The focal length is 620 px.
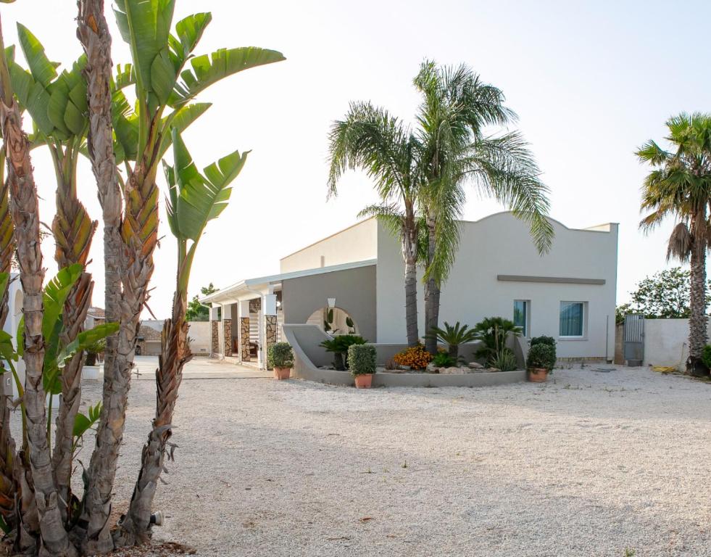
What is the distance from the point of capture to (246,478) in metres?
6.80

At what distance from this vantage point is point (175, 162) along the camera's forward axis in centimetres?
456

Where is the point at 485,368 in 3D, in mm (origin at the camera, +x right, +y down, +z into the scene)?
(3711, 2546, 17703)

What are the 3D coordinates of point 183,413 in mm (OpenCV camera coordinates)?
(-3094, 2422, 11211)

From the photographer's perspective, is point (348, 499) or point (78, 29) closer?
point (78, 29)

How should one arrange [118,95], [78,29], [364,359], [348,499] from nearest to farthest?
[78,29], [118,95], [348,499], [364,359]

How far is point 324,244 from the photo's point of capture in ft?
81.9

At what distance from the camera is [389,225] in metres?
18.6

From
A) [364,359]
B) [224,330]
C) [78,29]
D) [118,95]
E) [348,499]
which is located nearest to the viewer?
[78,29]

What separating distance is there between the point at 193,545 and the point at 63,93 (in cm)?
346

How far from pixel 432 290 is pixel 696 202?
8369mm

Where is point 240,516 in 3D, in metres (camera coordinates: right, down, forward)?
(-1.02, 2.10, 5.49)

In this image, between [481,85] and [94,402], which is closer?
[94,402]

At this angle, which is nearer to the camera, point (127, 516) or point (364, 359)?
point (127, 516)

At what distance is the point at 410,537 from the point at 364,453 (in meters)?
3.09

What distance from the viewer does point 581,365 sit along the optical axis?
21188mm

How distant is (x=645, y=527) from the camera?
17.2ft

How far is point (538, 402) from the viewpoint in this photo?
42.5 feet

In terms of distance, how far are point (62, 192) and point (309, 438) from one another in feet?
18.8

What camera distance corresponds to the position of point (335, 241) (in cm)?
2392

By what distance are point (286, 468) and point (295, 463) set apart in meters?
0.31

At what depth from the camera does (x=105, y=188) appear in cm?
418

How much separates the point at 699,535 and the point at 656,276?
3257cm
